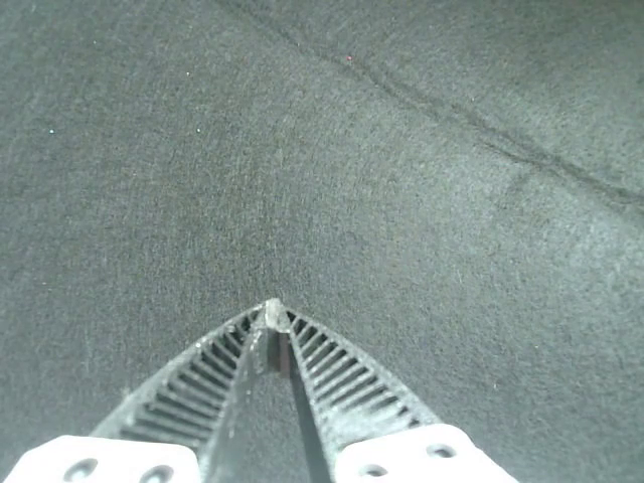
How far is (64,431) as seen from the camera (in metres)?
0.158

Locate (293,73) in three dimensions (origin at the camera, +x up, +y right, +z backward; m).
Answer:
(0.072, -0.012, -0.196)

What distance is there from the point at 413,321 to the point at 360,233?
0.037m

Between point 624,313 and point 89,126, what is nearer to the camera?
point 624,313

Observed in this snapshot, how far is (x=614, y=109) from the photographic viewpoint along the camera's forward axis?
0.561 ft

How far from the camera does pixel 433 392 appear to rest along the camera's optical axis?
0.146 metres

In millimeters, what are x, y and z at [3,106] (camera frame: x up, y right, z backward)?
(63, -150, -214)

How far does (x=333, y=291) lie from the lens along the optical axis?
0.529ft

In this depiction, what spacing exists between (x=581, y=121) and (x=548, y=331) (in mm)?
81

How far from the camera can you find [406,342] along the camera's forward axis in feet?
0.500

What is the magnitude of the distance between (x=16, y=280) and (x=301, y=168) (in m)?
0.121

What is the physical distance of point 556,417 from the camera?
5.48 inches

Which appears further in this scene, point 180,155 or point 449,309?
point 180,155

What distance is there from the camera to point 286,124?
0.188 meters

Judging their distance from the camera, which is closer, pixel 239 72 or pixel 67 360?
pixel 67 360

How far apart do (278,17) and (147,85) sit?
0.218 ft

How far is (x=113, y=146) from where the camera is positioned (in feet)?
0.644

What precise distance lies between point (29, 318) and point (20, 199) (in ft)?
0.176

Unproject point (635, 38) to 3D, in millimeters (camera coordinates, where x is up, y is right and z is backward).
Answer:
(81, 126, -181)

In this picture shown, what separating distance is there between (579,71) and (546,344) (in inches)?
4.26

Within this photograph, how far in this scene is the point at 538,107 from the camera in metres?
0.175
